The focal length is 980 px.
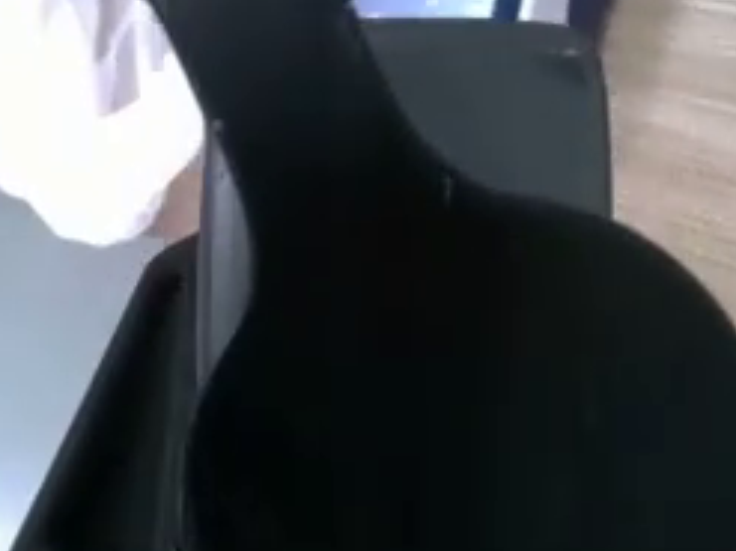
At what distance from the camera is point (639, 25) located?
368 millimetres

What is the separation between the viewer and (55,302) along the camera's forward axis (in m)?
1.682

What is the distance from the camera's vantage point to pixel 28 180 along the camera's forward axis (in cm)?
46.4

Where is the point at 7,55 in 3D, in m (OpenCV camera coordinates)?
(-0.185, -0.113, 0.490)

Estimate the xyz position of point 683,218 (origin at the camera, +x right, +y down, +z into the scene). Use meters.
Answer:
(0.110, -0.020, 0.354)

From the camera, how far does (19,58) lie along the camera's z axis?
0.495 meters

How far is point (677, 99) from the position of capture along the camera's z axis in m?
0.358

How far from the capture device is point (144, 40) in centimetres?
51.0

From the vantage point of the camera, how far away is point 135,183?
480 millimetres

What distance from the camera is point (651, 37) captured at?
0.366 metres

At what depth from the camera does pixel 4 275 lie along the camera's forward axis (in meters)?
1.771
